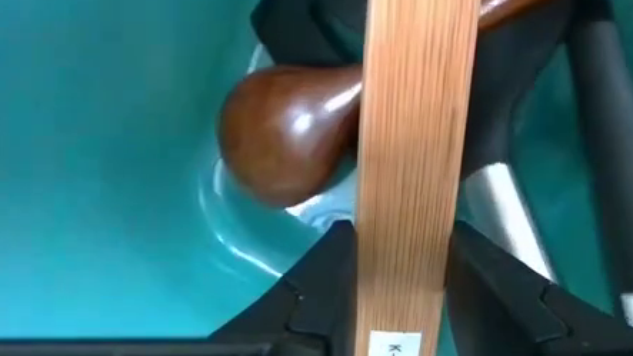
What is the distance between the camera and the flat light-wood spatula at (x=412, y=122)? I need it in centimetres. 8.7 cm.
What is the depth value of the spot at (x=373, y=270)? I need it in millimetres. 95 mm from the camera.
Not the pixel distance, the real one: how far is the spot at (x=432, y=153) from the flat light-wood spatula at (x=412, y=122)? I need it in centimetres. About 0.7 cm.
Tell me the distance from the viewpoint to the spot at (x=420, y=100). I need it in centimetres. Looks like 8.6 cm.
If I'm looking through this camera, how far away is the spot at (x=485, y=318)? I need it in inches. Around 2.8 in.
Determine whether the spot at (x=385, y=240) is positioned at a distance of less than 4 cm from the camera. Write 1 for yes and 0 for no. 0
